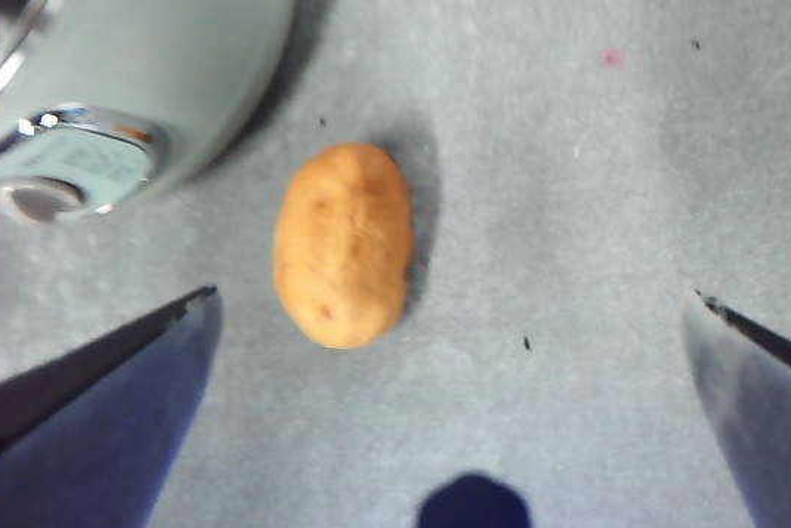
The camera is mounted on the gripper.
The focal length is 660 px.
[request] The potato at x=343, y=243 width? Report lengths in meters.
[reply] 0.062 m
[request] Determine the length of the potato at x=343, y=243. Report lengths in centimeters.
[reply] 9.2 cm
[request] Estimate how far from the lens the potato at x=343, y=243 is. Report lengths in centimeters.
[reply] 28.9 cm
